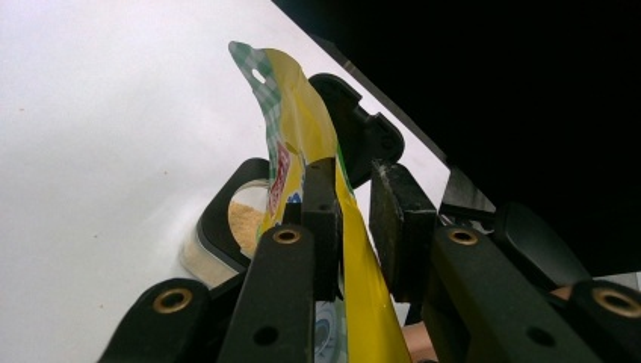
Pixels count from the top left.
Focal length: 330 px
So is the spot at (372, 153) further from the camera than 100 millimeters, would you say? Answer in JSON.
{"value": true}
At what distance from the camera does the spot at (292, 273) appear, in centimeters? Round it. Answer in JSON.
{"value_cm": 6}
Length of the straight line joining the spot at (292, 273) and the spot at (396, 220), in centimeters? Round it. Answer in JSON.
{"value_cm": 3}
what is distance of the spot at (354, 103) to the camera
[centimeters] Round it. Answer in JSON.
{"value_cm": 19}
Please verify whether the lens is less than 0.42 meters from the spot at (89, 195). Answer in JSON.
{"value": true}
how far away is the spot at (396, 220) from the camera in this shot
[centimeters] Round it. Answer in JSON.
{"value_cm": 8}
